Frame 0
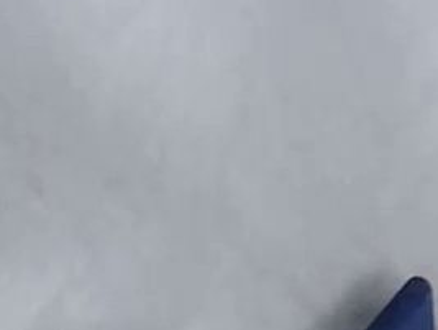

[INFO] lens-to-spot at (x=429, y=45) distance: 14.7 cm
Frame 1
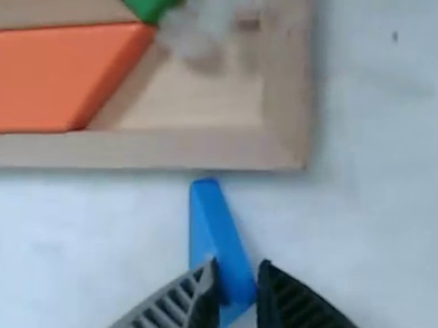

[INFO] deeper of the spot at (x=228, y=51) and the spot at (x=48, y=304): the spot at (x=48, y=304)
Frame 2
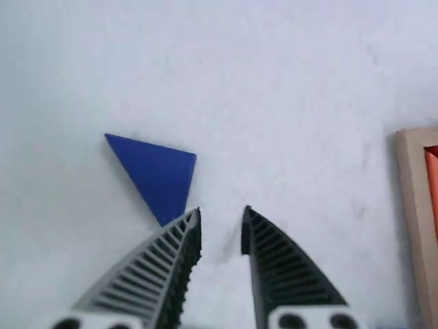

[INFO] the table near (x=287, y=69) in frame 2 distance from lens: 16.2 cm
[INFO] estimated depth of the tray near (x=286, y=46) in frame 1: 11.1 cm
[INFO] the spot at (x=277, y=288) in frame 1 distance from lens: 11.3 cm
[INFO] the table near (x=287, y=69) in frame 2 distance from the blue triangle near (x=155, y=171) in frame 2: 8.6 cm
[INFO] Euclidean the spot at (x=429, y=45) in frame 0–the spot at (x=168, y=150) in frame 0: 5.2 cm
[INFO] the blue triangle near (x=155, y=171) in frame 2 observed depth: 14.9 cm
